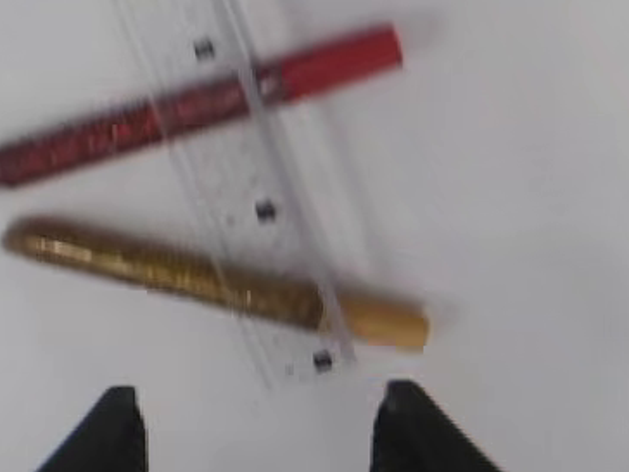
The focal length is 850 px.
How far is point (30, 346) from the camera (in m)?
0.276
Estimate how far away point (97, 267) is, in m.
0.253
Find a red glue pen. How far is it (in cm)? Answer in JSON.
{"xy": [190, 108], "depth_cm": 24.0}
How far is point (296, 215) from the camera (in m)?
0.252
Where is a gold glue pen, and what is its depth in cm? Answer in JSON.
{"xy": [208, 279], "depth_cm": 25.2}
